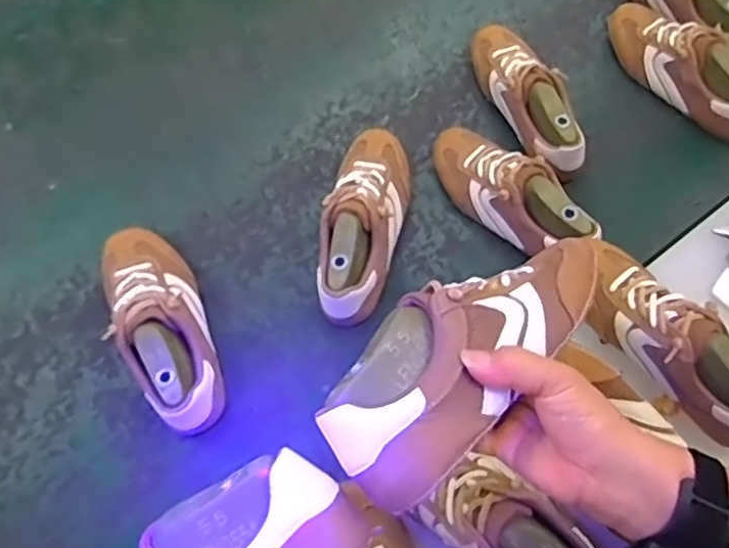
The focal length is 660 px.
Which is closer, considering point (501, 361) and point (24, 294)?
point (501, 361)

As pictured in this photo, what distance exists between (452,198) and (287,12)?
377 mm

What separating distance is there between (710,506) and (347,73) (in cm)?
69.4

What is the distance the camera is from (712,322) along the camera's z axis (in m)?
0.539

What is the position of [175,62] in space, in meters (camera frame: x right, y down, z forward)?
(-0.246, -0.282, 0.901)

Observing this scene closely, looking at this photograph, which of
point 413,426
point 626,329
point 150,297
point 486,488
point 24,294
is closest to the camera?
point 413,426

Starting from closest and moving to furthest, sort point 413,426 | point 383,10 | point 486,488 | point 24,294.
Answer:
point 413,426 → point 486,488 → point 24,294 → point 383,10

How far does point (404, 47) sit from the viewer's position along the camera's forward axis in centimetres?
87.9

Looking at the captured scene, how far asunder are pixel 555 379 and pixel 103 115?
715mm

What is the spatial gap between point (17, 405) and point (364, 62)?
0.560 meters

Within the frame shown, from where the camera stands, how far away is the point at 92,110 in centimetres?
87.7

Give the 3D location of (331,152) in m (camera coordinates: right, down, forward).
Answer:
(-0.037, -0.152, 0.824)

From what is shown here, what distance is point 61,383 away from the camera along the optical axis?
0.735 metres

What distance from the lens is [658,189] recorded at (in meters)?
0.739

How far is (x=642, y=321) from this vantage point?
1.829ft

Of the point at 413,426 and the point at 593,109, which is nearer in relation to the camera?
the point at 413,426

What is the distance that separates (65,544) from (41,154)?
0.454m

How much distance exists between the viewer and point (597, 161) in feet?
2.572

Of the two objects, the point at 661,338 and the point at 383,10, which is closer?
the point at 661,338

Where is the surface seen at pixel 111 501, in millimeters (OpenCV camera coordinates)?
(-234, 214, 680)

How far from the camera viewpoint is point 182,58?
35.55 inches

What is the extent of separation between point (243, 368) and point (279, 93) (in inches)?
14.32

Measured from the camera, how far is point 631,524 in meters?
0.360
